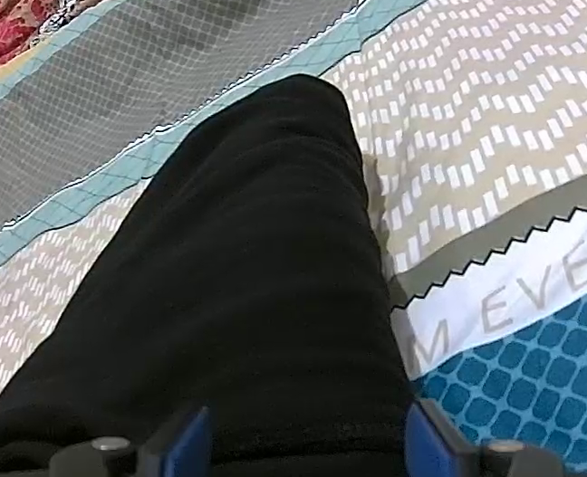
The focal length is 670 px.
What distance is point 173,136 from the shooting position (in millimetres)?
628

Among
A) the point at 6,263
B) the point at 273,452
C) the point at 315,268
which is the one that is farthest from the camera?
the point at 6,263

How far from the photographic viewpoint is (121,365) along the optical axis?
226mm

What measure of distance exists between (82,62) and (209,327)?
26.19 inches

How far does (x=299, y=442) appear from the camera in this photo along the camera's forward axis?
185 mm

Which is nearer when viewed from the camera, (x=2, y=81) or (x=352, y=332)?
(x=352, y=332)

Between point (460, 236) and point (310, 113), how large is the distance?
0.295ft

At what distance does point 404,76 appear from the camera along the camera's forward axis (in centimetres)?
42.8

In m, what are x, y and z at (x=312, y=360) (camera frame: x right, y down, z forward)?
(0.006, 0.037, 0.202)

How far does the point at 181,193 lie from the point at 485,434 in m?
0.160

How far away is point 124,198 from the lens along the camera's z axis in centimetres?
58.2

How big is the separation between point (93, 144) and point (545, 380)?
0.624 m

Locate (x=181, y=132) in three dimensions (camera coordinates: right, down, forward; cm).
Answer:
(-10.4, -9.9, 62.3)

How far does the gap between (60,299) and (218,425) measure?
1.149 ft

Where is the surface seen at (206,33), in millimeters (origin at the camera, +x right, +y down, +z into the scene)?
(-98, -229, 731)

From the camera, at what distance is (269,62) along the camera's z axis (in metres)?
0.619

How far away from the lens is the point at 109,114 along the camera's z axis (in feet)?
2.479

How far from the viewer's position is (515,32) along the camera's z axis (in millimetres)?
386

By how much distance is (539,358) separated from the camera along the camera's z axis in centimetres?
22.1

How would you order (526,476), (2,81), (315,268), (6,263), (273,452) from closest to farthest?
(526,476)
(273,452)
(315,268)
(6,263)
(2,81)

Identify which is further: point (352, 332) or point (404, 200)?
point (404, 200)

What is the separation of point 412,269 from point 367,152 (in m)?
0.115

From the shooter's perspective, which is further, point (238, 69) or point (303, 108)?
point (238, 69)
